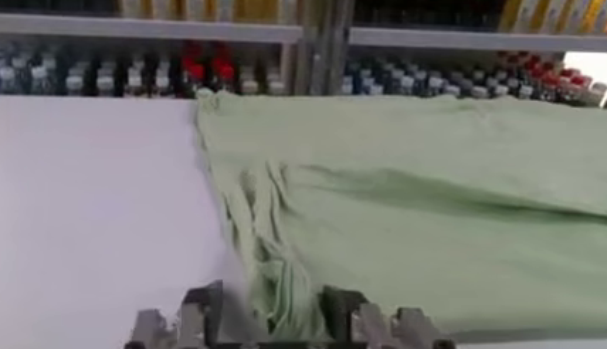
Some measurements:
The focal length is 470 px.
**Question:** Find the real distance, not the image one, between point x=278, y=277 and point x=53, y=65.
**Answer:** 108.9 centimetres

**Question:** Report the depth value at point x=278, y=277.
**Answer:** 24.9 centimetres

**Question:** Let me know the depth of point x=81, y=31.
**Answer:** 101.1 centimetres

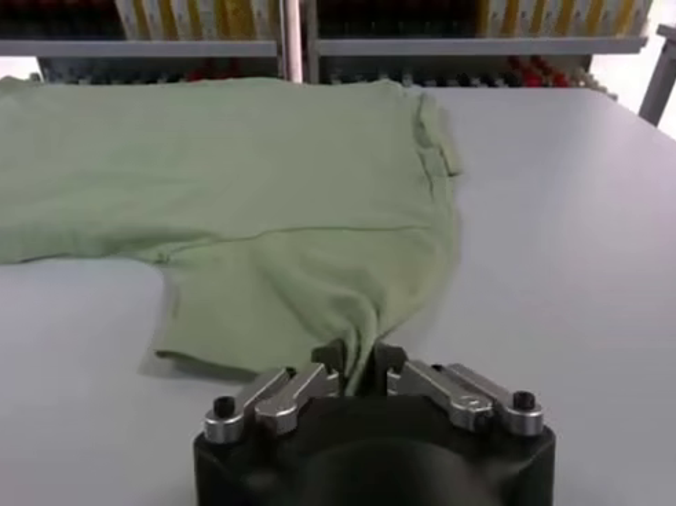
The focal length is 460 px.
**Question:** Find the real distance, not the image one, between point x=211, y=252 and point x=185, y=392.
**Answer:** 10.8 centimetres

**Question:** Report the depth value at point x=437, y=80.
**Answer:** 145.1 centimetres

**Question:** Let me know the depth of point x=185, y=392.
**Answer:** 21.8 centimetres

